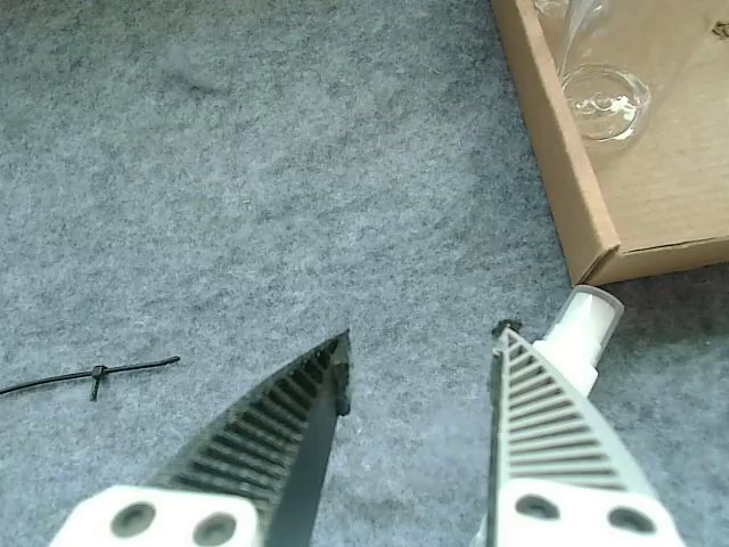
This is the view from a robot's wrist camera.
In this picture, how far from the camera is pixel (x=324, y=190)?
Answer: 8.4 in
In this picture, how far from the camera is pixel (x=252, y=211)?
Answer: 8.5 in
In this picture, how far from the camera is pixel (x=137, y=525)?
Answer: 2.9 in
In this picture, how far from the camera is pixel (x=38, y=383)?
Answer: 8.3 in
